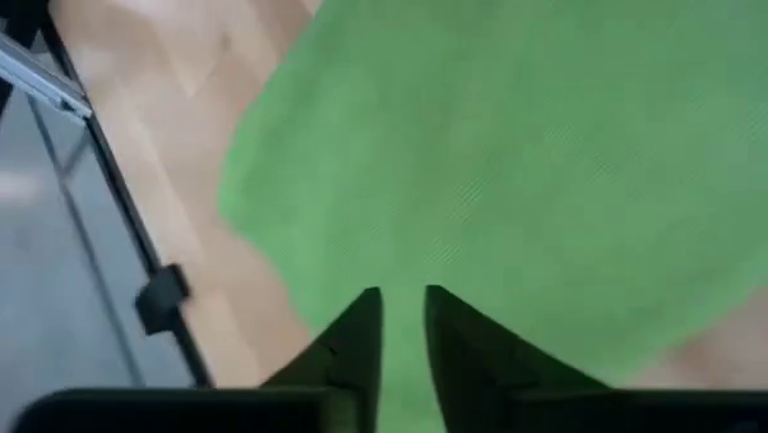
gripper line to the green cloth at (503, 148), vertical (wrist cam):
Up: 3.0 cm.
the green cloth sideways correction:
Right: 4.4 cm.
the green cloth ahead of fingertips along the approach axis:
6.4 cm.
